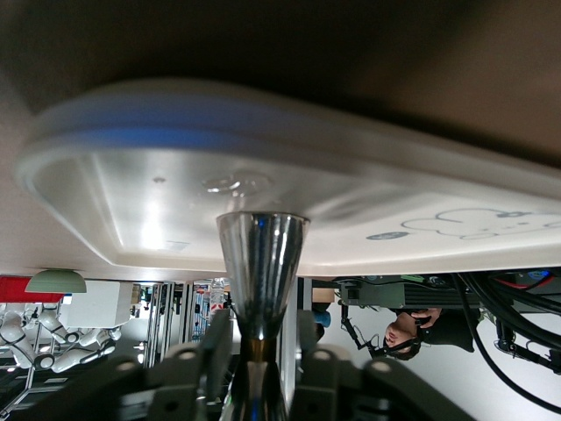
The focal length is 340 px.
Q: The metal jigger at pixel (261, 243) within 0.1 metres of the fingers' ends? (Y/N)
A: Y
